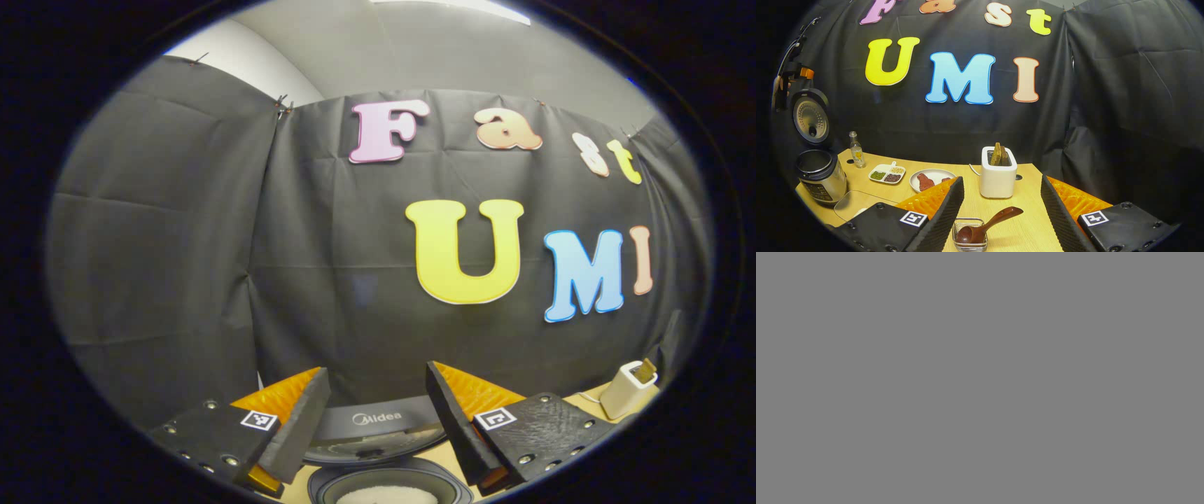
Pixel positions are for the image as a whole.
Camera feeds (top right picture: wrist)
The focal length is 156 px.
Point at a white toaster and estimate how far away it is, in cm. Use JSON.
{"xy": [997, 174], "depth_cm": 46.3}
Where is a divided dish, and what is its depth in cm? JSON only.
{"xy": [887, 173], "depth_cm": 49.1}
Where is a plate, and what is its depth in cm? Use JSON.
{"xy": [935, 177], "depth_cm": 57.4}
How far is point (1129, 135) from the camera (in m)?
0.558
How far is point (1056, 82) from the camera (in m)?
0.924
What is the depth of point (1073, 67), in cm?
94.4
